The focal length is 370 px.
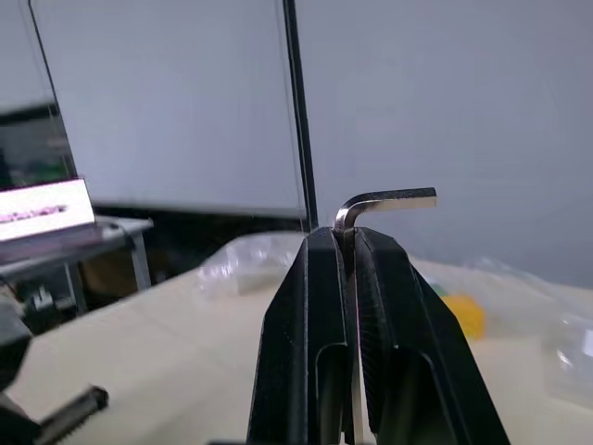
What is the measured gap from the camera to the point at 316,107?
89.7 cm

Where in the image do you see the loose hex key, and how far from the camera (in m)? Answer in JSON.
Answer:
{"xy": [384, 199], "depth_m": 0.093}

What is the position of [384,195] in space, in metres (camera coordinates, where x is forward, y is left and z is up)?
(0.093, -0.023, 0.007)

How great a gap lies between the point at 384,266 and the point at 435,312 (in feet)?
0.04

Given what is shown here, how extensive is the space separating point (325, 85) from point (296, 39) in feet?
0.44

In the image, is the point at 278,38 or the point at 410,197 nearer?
the point at 410,197

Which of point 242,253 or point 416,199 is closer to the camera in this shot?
point 416,199

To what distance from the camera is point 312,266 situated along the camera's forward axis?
0.07m

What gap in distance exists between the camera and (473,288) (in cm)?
47.0

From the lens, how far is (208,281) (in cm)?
57.5

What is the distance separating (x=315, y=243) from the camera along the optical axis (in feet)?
0.26

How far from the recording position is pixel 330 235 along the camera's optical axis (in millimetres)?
86

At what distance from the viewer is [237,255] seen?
619 millimetres

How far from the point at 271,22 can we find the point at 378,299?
3.229ft

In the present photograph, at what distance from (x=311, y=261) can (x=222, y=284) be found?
514 mm

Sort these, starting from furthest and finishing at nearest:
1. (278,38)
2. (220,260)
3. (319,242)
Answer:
(278,38), (220,260), (319,242)

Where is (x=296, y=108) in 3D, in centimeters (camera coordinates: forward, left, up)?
(93.2, -1.2, 28.8)

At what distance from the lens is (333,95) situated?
2.829 feet
